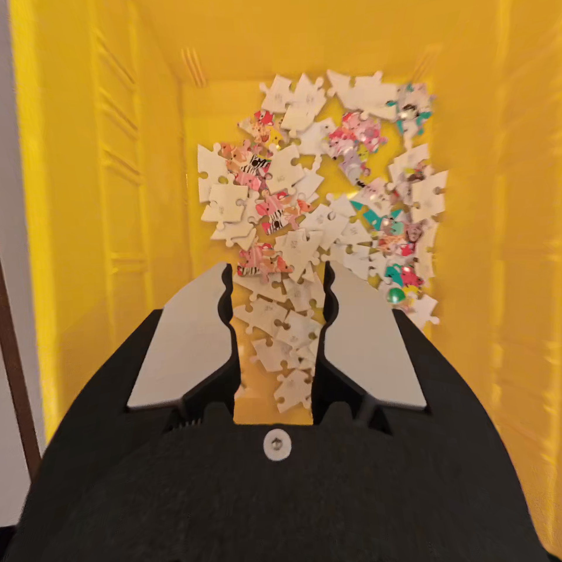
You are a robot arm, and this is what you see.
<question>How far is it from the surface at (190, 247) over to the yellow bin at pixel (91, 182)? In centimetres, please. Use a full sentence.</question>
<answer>The surface at (190, 247) and the yellow bin at pixel (91, 182) are 8.3 centimetres apart.</answer>
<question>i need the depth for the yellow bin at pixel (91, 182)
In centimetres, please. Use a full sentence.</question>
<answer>From the lens, the yellow bin at pixel (91, 182) is about 9.4 centimetres away.</answer>
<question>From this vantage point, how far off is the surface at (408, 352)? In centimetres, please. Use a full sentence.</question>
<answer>From the lens, the surface at (408, 352) is about 7.4 centimetres away.</answer>
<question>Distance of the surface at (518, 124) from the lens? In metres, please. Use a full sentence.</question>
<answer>Along the camera's viewing axis, the surface at (518, 124) is 0.119 metres out.</answer>
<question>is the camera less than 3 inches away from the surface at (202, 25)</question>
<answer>nope</answer>
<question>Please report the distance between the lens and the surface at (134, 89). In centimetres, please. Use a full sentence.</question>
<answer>Looking through the camera, the surface at (134, 89) is about 12.0 centimetres away.</answer>
